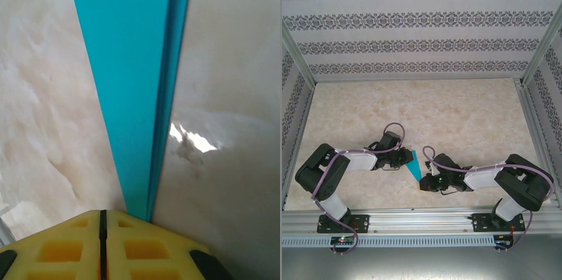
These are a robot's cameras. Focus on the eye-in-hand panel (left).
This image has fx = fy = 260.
You're looking through the wrist camera. How would you move to aim straight at the plane seen at [129, 79], in cm?
0.7 centimetres right; 5.3 centimetres up

How far into the scene is the plane seen at [129, 79], counting from the camera, in cm?
Approx. 7.4 centimetres

